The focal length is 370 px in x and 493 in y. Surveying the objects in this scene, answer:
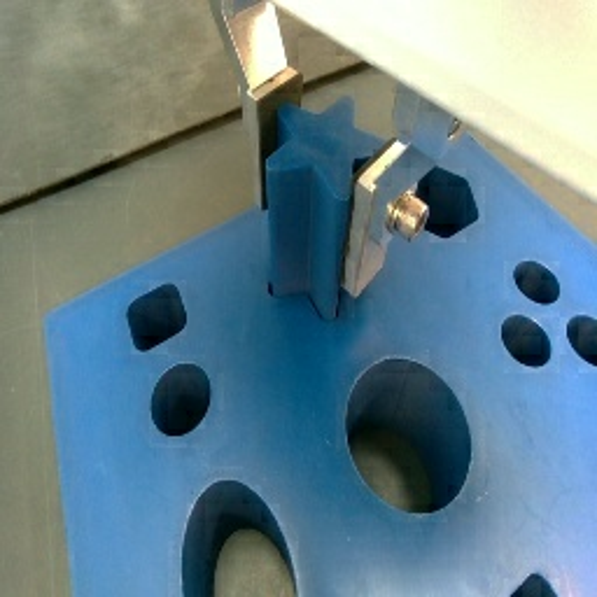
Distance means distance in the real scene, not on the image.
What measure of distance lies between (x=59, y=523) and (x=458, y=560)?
0.163 m

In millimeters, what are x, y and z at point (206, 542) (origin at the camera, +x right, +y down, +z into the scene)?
(-30, 65, 130)

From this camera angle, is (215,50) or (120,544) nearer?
(120,544)

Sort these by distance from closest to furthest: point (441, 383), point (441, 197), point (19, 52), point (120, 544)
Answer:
point (120, 544), point (441, 383), point (441, 197), point (19, 52)

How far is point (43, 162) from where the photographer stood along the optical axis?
0.868 feet

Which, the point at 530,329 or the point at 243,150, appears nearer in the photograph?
the point at 530,329

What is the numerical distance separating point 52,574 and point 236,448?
0.098 m

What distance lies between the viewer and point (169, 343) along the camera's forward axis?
0.483 ft

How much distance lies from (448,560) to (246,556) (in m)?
0.077

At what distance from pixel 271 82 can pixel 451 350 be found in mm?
102

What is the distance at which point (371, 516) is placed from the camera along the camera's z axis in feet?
0.375

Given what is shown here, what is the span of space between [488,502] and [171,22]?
12.33 inches

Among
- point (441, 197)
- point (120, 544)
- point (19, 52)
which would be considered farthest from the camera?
point (19, 52)

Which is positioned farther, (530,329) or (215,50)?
(215,50)

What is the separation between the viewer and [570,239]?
168 mm

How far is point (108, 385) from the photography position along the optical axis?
5.48 inches

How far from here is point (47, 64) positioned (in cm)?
26.0

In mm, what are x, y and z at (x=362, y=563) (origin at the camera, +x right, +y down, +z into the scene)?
(21, 59, 108)

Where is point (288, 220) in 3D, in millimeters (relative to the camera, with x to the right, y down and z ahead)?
(-1, -21, 129)

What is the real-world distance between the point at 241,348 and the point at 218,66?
0.738 ft

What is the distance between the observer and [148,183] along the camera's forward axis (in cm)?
27.5

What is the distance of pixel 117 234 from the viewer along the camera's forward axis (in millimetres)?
249

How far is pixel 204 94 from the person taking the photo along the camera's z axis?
11.73 inches
